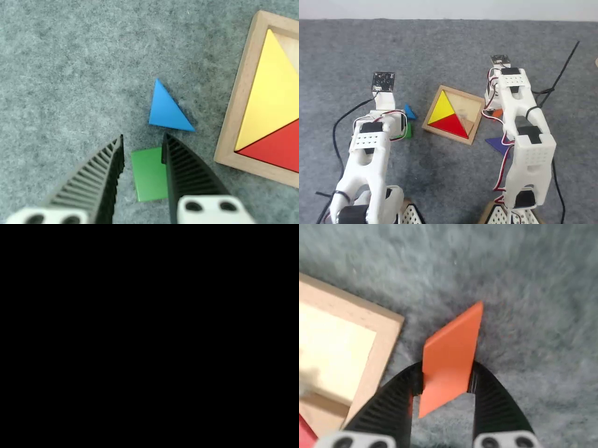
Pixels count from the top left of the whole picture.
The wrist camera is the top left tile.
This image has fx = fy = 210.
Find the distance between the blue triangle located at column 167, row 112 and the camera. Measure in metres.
0.156 m
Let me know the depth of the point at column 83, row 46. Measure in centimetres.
17.0 cm
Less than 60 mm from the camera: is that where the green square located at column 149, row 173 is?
no
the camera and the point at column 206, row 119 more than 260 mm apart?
no
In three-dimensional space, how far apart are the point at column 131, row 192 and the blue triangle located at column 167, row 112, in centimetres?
6.6 cm
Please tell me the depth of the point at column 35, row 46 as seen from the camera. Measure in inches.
6.7 in
